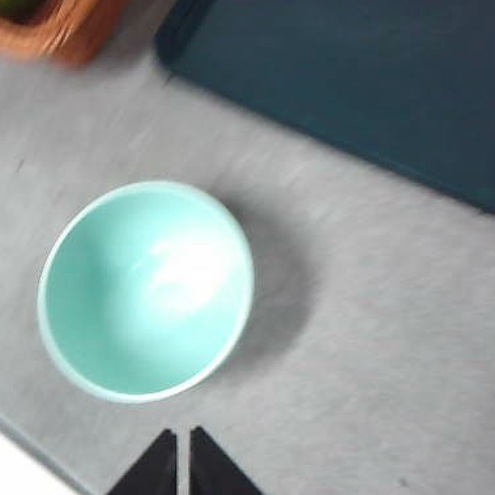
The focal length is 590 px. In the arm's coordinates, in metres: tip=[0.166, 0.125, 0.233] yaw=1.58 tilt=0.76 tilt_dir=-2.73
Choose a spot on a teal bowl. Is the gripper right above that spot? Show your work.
Teal bowl: pixel (148, 281)
Going straight down, the gripper lands at: (317, 480)
Gap right in the image ~ -0.097 m
Gap up in the image ~ 0.120 m
Image right, in the arm's axes = (cos(yaw), sin(yaw)) = (cos(1.58), sin(1.58)) = (-0.009, 1.000)
Image up, in the arm's axes = (-sin(yaw), cos(yaw)) = (-1.000, -0.009)
Move = gap right * image right + gap up * image up = -0.097 * (-0.009, 1.000) + 0.120 * (-1.000, -0.009) = (-0.119, -0.098) m
Goal = tip + move = (0.166, 0.125) + (-0.119, -0.098) = (0.047, 0.027) m
Length of the move = sqrt((-0.119)**2 + (-0.098)**2) = 0.154 m
Lined up (within 0.02 m)? 0.154 >= 0.02, so no
